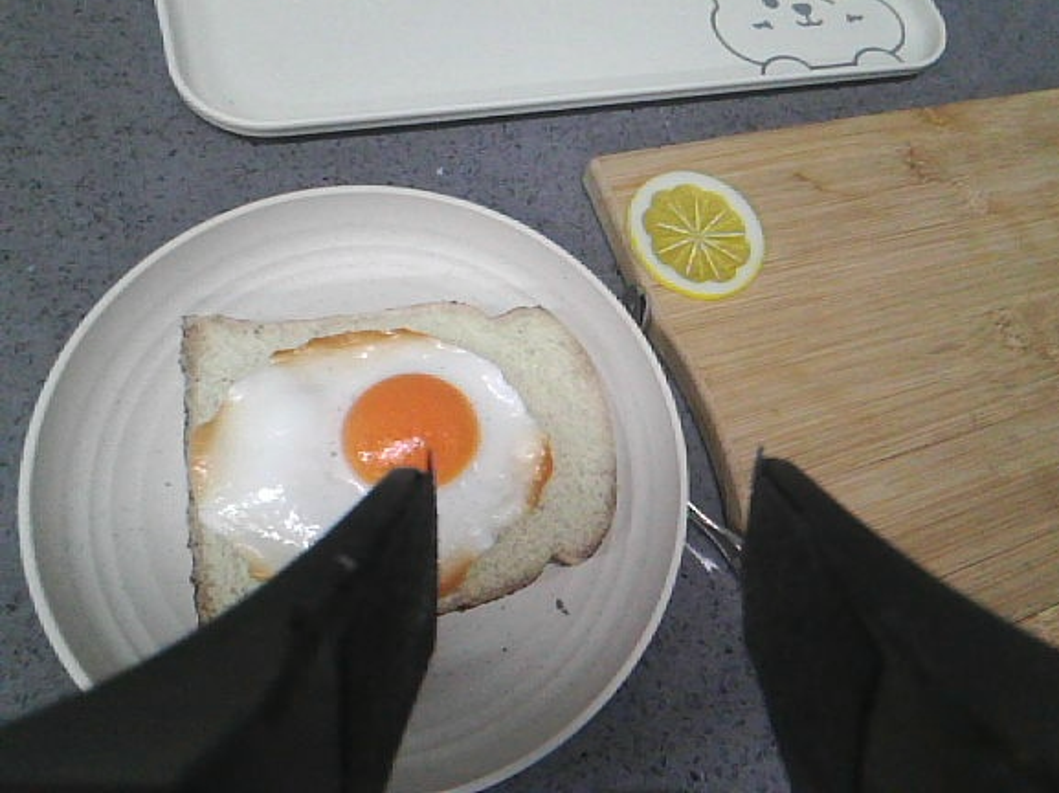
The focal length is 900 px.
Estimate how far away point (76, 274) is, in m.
0.31
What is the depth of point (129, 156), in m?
0.34
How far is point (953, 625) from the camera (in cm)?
7.8
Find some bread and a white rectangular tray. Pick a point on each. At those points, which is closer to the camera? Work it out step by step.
Bread: pixel (540, 357), depth ≈ 31.5 cm
White rectangular tray: pixel (307, 21), depth ≈ 38.6 cm
Compare the depths: 31.5 < 38.6
Answer: bread
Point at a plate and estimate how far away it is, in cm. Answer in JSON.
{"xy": [527, 663], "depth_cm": 28.2}
